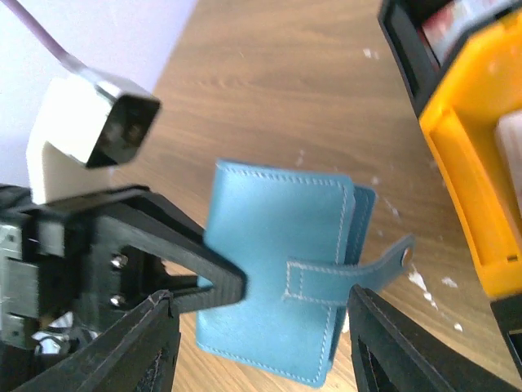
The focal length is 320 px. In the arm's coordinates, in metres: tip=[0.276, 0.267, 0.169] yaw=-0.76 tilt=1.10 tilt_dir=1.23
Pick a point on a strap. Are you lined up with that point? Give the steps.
Strap: at (312, 282)
Where the gripper would land if it went straight down: (416, 337)
Offset right in the picture ≈ -0.011 m
Offset up in the picture ≈ 0.019 m
Picture right, in the arm's axes = (cos(yaw), sin(yaw)) = (cos(-0.76), sin(-0.76)) = (0.725, -0.689)
Picture up, in the arm's axes = (-sin(yaw), cos(yaw)) = (0.689, 0.725)
Move = offset right × picture right + offset up × picture up = -0.011 × (0.725, -0.689) + 0.019 × (0.689, 0.725) = (0.005, 0.021) m
Goal = tip + move = (0.276, 0.267) + (0.005, 0.021) = (0.281, 0.288) m
Length of the move = √(0.005² + 0.021²) = 0.022 m
Lined up (within 0.02 m)? 0.022 ≥ 0.02, so no
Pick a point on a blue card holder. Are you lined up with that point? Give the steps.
Blue card holder: at (292, 228)
Where the gripper would land if it went straight down: (416, 337)
Offset right in the picture ≈ -0.010 m
Offset up in the picture ≈ 0.039 m
Picture right, in the arm's axes = (cos(yaw), sin(yaw)) = (cos(-0.76), sin(-0.76)) = (0.725, -0.689)
Picture up, in the arm's axes = (-sin(yaw), cos(yaw)) = (0.689, 0.725)
Move = offset right × picture right + offset up × picture up = -0.010 × (0.725, -0.689) + 0.039 × (0.689, 0.725) = (0.020, 0.035) m
Goal = tip + move = (0.276, 0.267) + (0.020, 0.035) = (0.296, 0.302) m
Length of the move = √(0.020² + 0.035²) = 0.040 m
Lined up (within 0.02 m)? 0.040 ≥ 0.02, so no
